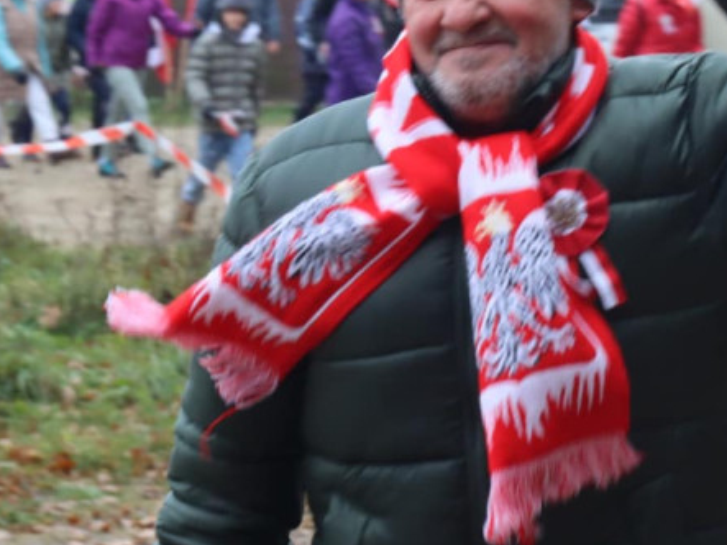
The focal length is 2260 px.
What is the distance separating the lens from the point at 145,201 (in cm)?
1271

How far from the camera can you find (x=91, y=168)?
1928cm

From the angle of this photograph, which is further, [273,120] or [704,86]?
[273,120]

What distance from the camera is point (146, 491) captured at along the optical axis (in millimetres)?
8927

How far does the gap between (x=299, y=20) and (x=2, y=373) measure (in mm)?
10417

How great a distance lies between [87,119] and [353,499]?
71.3 feet

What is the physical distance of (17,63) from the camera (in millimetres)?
19653

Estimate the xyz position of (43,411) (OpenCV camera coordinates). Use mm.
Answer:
(-1368, 593, 9758)

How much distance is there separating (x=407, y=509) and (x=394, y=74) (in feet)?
1.94

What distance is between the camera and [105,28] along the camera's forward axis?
1857 cm

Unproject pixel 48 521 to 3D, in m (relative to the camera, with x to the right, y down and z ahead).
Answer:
(-1.17, 0.92, 8.46)

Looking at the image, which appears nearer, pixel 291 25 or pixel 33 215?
pixel 33 215

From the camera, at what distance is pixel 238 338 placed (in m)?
3.07

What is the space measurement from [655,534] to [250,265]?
2.14ft

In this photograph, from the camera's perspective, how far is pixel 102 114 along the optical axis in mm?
19834

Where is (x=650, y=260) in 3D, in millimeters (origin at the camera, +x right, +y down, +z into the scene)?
(375, -16, 2932)

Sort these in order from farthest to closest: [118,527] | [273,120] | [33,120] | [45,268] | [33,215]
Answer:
[273,120], [33,120], [33,215], [45,268], [118,527]

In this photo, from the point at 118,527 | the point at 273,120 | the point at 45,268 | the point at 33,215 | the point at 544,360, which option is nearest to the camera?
the point at 544,360

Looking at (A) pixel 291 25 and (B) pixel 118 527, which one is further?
(A) pixel 291 25

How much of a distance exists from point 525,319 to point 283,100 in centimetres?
2575

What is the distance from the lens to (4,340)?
10689 millimetres

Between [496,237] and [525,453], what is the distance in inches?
10.9

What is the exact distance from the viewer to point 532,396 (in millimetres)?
2842
